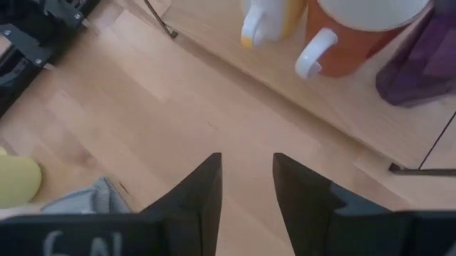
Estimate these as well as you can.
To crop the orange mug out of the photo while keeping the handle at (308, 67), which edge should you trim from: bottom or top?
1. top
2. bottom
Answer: 1
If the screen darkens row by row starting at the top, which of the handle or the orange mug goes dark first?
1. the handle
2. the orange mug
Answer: 2
